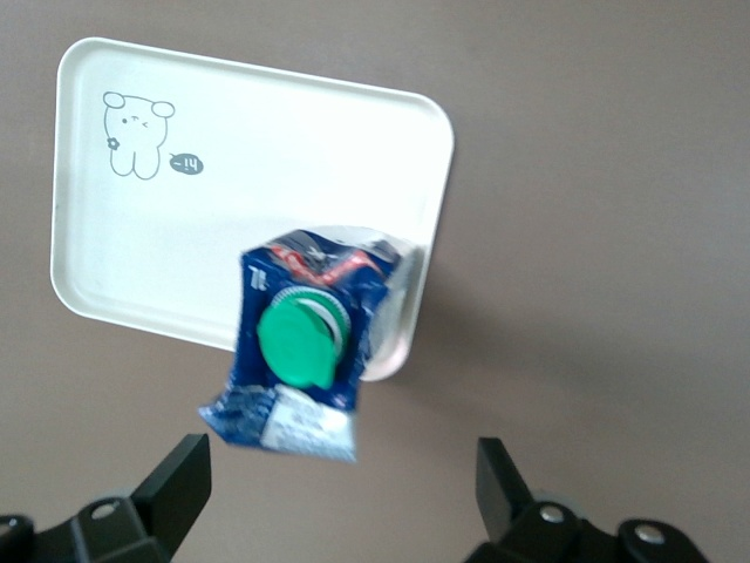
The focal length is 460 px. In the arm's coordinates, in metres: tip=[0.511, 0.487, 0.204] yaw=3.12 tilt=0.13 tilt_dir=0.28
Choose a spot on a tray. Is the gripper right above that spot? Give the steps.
Tray: pixel (191, 157)
Going straight down, the gripper lands at: (348, 447)
Gap right in the image ≈ -0.155 m
Gap up in the image ≈ 0.129 m
Image right, in the arm's axes = (cos(yaw), sin(yaw)) = (cos(3.12), sin(3.12)) = (-1.000, 0.022)
Image up, in the arm's axes = (-sin(yaw), cos(yaw)) = (-0.022, -1.000)
Move = gap right × image right + gap up × image up = -0.155 × (-1.000, 0.022) + 0.129 × (-0.022, -1.000) = (0.152, -0.132) m
New position = tip + move = (0.511, 0.487) + (0.152, -0.132) = (0.663, 0.355) m
Length of the move = √(0.152² + (-0.132)²) = 0.201 m
Lined up (within 0.02 m)? 0.201 ≥ 0.02, so no
